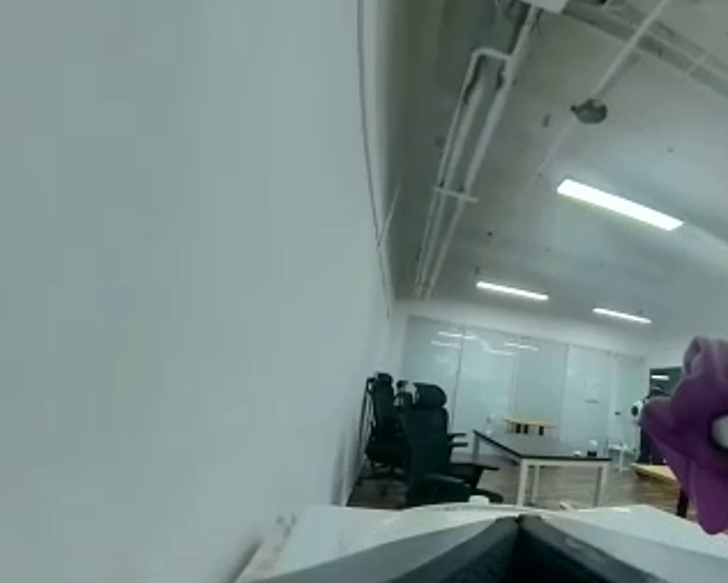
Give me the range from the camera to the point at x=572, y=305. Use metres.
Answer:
About 4.866 m.
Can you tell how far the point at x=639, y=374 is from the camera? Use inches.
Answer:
Somewhere near 166.8 in.
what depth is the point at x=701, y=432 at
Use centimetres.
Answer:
Approximately 13.4 cm.
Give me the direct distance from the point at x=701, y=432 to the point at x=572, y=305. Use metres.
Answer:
Just about 5.634 m.
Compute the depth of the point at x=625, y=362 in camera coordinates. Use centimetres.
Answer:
Close to 436.6 cm.
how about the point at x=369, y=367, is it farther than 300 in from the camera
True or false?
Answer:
false
